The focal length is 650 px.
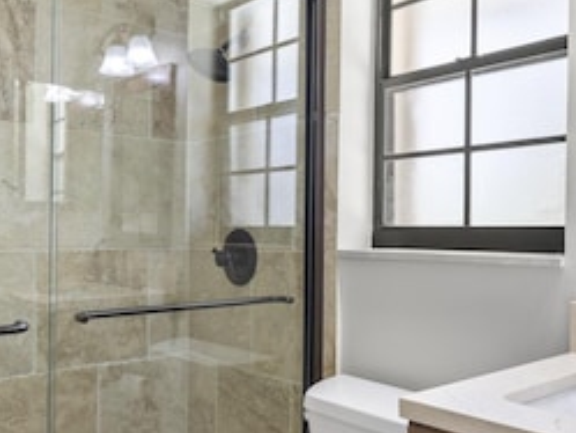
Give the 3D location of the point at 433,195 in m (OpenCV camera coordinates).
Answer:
(0.40, -0.05, 1.80)

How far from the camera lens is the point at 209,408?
1.96 m

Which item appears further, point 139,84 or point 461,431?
point 139,84

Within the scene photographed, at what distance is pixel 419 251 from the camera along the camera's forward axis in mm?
1728

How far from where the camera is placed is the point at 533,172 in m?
1.60

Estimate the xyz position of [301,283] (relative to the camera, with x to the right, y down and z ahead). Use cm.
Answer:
(4, 20, 192)

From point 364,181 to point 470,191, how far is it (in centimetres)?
33

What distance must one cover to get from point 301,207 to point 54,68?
2.61 ft

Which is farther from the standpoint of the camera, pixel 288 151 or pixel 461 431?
pixel 288 151

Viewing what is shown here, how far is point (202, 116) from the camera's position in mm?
1971

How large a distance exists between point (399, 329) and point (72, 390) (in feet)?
3.11

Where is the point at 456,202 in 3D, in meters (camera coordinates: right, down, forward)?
(0.45, -0.03, 1.74)

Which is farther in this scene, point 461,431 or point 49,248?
point 49,248

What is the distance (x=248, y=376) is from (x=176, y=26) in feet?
3.42

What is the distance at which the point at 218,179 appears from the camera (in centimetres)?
197

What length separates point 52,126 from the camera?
185 cm

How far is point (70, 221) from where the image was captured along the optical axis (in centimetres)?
182

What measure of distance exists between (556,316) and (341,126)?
808 mm

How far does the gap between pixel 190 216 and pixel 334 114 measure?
52cm

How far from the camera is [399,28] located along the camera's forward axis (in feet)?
6.38

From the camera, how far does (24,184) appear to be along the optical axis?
1878 millimetres
